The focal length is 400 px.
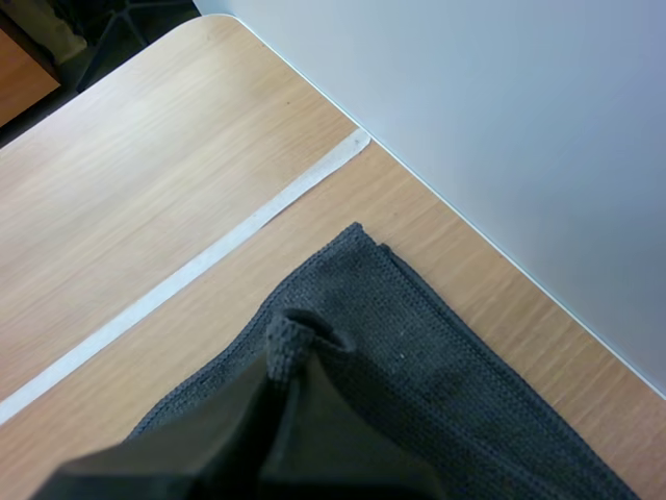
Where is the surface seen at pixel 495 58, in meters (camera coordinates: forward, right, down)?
(0.101, 0.040, -0.049)

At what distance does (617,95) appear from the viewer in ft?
0.259

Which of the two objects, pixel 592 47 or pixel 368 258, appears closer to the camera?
pixel 592 47

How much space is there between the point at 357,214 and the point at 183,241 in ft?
0.330

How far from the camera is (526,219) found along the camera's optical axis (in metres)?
0.141

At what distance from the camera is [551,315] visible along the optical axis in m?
0.159

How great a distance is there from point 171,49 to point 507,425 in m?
0.346

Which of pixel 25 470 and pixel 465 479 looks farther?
pixel 25 470

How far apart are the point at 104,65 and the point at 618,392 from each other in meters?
1.935

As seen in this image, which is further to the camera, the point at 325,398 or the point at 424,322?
the point at 424,322

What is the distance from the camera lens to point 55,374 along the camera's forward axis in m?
0.211

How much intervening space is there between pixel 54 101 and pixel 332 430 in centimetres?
204.0

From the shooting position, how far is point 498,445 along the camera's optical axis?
0.470ft

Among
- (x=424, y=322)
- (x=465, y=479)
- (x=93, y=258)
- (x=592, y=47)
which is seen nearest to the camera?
(x=592, y=47)

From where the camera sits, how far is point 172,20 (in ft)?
5.234

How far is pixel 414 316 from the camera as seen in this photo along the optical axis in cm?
16.9

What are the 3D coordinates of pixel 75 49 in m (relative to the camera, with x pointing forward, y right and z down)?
(1.771, -1.161, -0.906)

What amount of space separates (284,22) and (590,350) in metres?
0.222

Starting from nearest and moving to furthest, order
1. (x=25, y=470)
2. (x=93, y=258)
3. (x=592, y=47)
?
1. (x=592, y=47)
2. (x=25, y=470)
3. (x=93, y=258)

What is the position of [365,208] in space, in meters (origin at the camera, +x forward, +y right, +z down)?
(0.204, 0.014, -0.023)

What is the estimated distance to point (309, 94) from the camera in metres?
0.252

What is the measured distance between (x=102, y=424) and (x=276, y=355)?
0.142 metres

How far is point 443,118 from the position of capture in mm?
145
